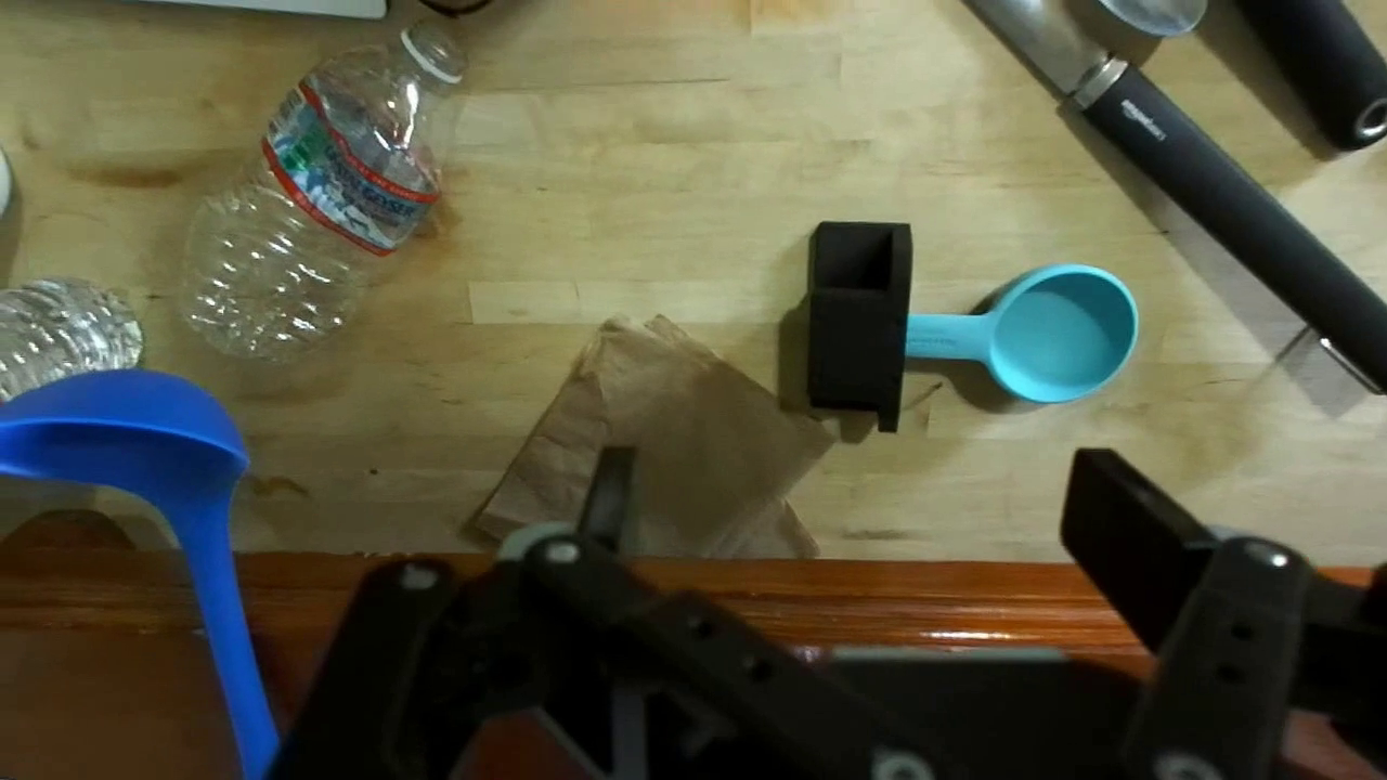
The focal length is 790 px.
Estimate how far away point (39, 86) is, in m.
0.386
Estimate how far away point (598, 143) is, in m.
0.381
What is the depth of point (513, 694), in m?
0.115
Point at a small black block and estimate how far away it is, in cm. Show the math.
Pixel: (859, 326)
Edges: (849, 410), (863, 222)
Size in pixels = √((863 - 849)² + (410 - 222)²) = 189 px
True size ≈ 9.2 cm
Depth = focal length × true size / size in pixels = 790 × 9.2 / 189 = 38.5 cm
